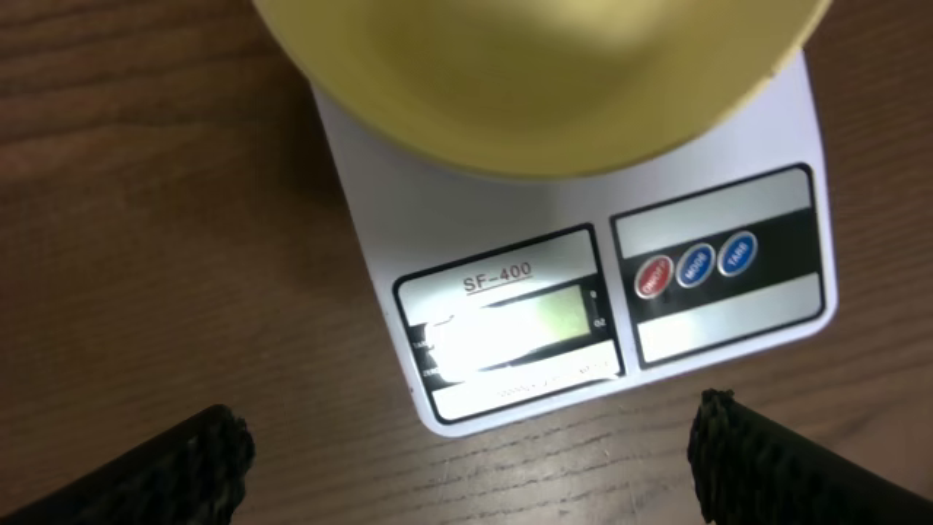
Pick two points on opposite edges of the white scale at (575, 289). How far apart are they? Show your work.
True size ≈ 15.1 cm
Edge pixels: (369, 268), (824, 173)
Size in the image = sqrt((824 - 369)^2 + (268 - 173)^2) = 465 px
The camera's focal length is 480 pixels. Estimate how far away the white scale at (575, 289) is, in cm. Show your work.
Distance = focal length * true size / size in the image = 480 * 15.1 / 465 = 15.6 cm
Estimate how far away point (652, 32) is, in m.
0.13
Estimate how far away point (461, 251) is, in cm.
15.2
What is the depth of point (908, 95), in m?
0.17
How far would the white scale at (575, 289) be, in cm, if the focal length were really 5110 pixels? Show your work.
Distance = focal length * true size / size in the image = 5110 * 15.1 / 465 = 165.9 cm
